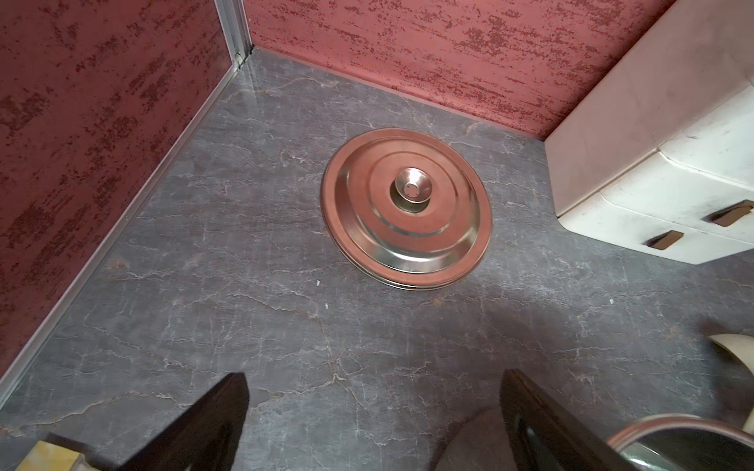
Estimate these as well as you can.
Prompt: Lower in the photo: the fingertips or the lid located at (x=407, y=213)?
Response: The fingertips.

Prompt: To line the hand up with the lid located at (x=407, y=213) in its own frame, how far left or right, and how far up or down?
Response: Right: 1.8in and down: 2.3in.

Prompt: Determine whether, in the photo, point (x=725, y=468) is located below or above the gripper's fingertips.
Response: Below.

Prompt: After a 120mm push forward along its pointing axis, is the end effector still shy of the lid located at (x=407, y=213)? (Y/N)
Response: Y.

